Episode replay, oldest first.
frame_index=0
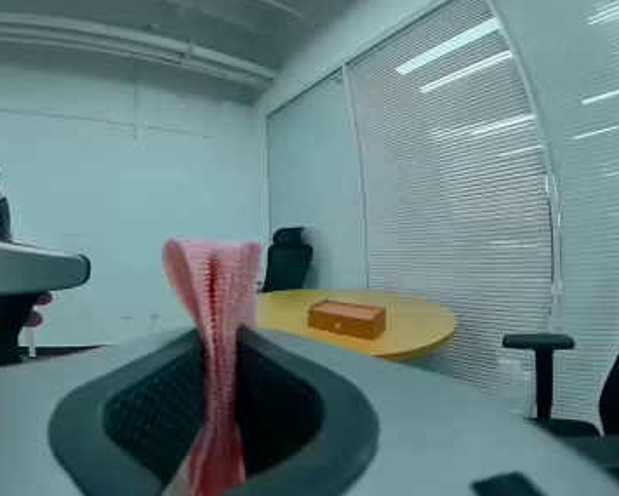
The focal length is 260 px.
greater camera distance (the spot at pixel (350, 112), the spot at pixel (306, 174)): the spot at pixel (306, 174)
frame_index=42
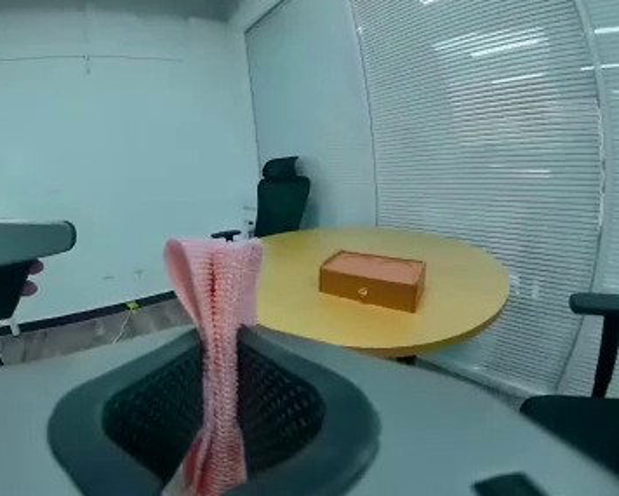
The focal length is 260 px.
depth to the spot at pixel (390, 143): 1.4 metres
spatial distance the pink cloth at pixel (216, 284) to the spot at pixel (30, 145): 2.3 metres
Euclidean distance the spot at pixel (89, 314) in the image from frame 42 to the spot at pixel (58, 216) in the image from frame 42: 0.9 metres
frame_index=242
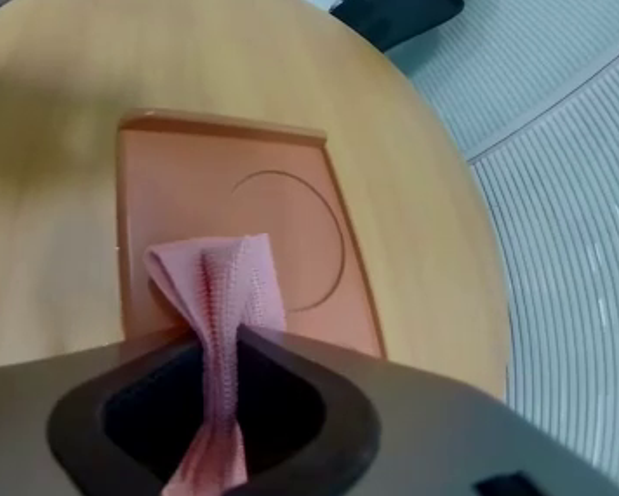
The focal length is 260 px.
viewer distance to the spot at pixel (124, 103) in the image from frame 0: 1.9 metres
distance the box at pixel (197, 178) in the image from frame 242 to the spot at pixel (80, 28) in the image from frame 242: 0.3 metres
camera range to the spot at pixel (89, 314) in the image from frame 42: 1.7 metres
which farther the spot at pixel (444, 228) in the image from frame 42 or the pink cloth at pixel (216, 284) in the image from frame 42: the spot at pixel (444, 228) in the image from frame 42
